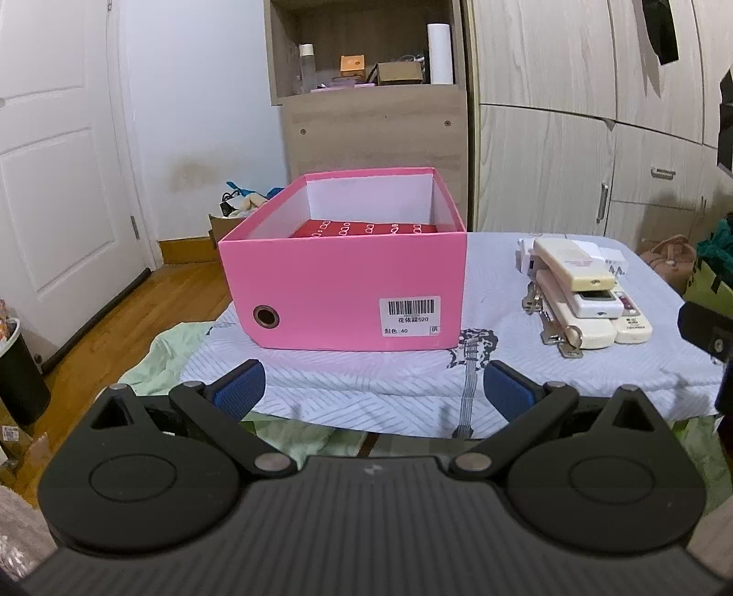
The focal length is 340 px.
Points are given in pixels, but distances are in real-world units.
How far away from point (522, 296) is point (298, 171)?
26.33 inches

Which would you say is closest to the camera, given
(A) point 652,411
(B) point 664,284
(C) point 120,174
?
(A) point 652,411

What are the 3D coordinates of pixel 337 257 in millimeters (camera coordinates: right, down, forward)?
(-26, -20, 260)

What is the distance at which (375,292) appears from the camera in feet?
0.893

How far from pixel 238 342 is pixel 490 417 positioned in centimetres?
24.6

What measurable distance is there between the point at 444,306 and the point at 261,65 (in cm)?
119.9

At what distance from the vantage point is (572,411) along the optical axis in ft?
0.258

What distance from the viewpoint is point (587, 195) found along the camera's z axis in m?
0.740

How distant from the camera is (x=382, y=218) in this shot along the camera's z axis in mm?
499

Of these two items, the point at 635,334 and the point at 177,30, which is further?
the point at 177,30

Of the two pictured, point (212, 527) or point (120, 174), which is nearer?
point (212, 527)

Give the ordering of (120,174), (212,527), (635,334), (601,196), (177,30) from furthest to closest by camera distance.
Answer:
1. (120,174)
2. (177,30)
3. (601,196)
4. (635,334)
5. (212,527)

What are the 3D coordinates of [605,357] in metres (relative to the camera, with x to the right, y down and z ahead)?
(0.217, 0.069, 0.259)

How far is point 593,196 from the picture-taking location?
73.8cm

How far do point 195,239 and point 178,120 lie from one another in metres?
0.537

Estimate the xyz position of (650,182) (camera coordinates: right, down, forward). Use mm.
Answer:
(778, -283, 688)

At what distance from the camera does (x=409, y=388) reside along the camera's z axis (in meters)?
0.262

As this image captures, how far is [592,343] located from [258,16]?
4.518ft

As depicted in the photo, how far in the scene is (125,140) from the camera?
3.635 feet

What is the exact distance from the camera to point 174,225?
4.495 feet

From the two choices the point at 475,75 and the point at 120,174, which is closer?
the point at 475,75

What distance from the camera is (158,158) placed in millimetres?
1209

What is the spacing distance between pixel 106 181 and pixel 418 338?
1.447 meters
